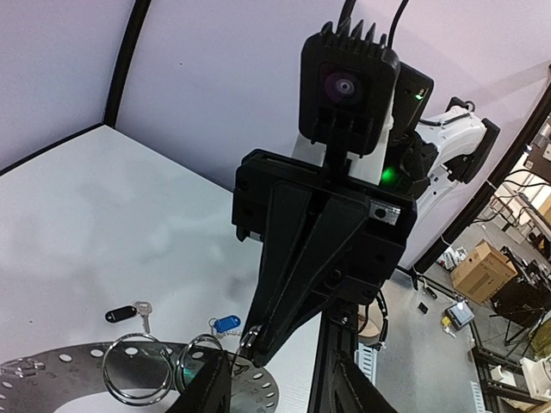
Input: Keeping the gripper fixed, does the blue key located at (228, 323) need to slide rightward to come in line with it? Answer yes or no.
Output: yes
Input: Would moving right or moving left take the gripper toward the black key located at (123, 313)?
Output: left
